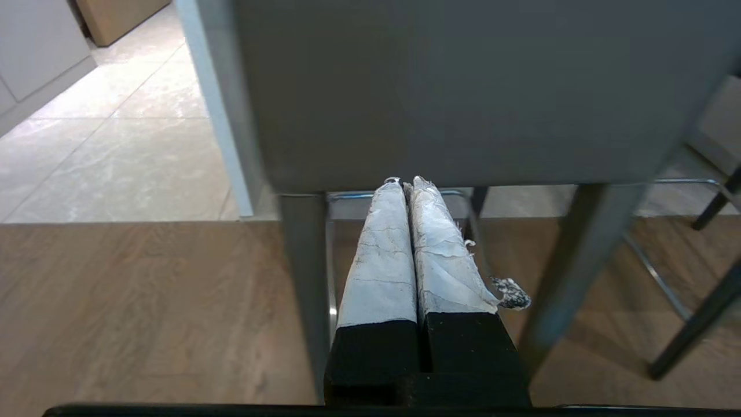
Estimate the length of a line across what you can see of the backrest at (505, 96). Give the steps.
Actual span ≈ 35.9 cm
Endpoints: (249, 96), (710, 96)
Span in pixels = 710 − 249 = 461 px
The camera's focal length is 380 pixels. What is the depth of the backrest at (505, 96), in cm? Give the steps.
Depth = focal length × actual span ÷ span in pixels = 380 × 35.9 ÷ 461 = 29.6 cm
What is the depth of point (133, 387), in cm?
73.1
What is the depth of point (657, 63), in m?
0.275
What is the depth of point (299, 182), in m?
0.336
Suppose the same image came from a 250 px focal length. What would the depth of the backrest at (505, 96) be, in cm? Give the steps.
Depth = focal length × actual span ÷ span in pixels = 250 × 35.9 ÷ 461 = 19.5 cm
